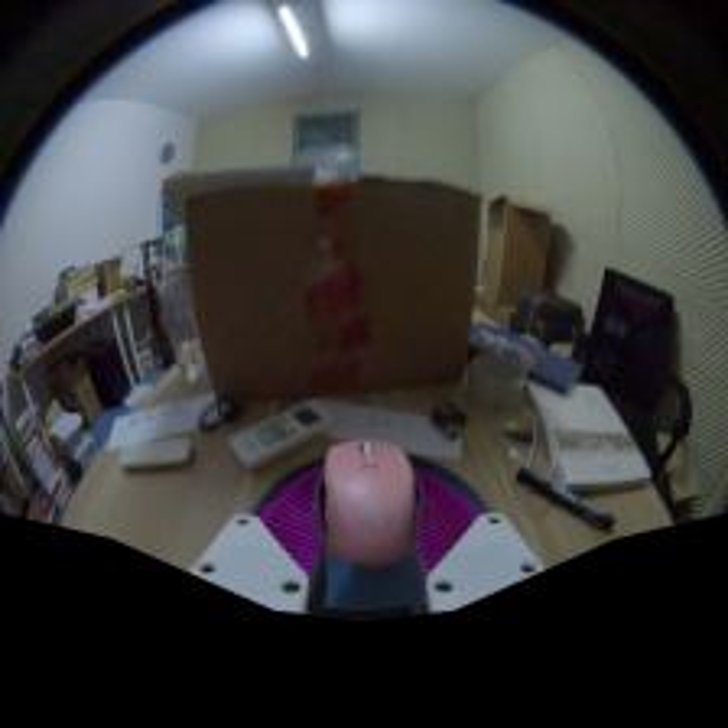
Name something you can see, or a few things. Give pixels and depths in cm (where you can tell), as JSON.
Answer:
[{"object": "pink computer mouse", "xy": [372, 508], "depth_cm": 11.4}, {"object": "black pen", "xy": [560, 498], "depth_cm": 22.5}, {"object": "wooden table", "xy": [180, 495], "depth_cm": 24.4}, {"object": "large cardboard box", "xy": [326, 287], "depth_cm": 35.5}, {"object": "dark screen", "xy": [628, 336]}, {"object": "white booklet", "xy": [593, 440], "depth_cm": 28.5}]

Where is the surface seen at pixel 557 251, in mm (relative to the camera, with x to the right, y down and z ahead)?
(1452, -839, 1647)

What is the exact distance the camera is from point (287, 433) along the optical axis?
0.33 m

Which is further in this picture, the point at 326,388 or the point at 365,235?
the point at 326,388

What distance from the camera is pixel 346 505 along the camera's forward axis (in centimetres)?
11.6

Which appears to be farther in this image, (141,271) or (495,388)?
(141,271)

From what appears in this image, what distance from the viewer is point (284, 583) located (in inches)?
2.39

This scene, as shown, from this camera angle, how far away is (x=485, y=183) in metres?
2.79

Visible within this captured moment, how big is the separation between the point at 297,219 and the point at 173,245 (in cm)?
315.7

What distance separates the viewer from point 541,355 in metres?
0.52

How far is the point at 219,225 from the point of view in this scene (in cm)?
29.3

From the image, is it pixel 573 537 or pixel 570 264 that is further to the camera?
pixel 570 264

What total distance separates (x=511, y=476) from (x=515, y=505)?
44 millimetres

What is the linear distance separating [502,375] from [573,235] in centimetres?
186.0

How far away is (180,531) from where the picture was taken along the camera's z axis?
201 millimetres

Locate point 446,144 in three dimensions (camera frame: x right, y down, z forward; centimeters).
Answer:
(109.7, -291.4, 281.5)

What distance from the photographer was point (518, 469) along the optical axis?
28.4cm

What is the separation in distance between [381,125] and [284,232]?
381.6cm
